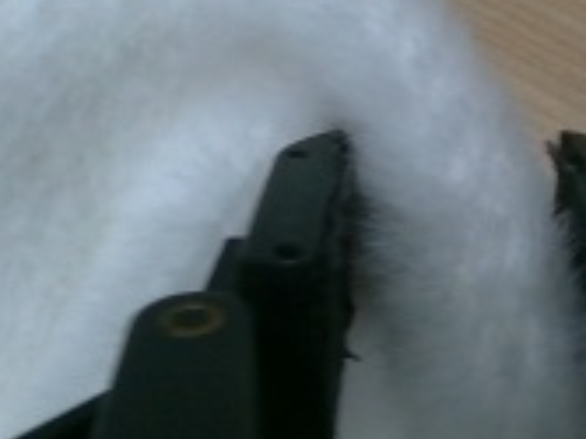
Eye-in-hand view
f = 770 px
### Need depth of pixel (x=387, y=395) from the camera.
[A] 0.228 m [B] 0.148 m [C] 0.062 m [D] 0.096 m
D

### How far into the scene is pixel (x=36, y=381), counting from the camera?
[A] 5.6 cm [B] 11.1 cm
B

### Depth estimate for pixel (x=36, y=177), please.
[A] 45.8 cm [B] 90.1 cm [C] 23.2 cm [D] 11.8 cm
D

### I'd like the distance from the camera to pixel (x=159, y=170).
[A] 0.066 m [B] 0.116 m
B

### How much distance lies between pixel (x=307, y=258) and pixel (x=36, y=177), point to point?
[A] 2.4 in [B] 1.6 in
A

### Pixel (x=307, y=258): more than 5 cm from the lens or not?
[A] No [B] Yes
B

